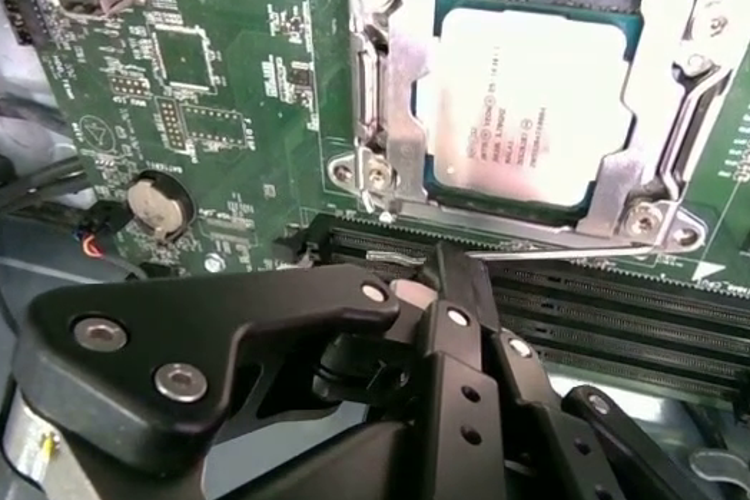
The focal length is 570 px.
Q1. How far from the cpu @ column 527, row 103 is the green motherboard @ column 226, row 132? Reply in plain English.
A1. The direct distance between the green motherboard and the cpu works out to 8.9 cm.

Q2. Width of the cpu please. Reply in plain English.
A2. The true width of the cpu is 4.3 cm.

